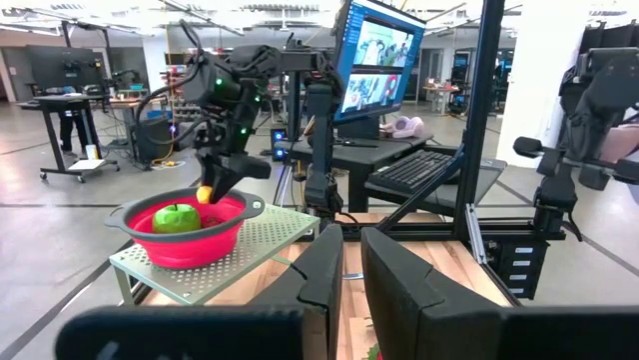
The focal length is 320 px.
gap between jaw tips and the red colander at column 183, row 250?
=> approximately 36.1cm
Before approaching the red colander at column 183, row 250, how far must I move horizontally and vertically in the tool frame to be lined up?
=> 18.8cm to the left / 16.5cm down
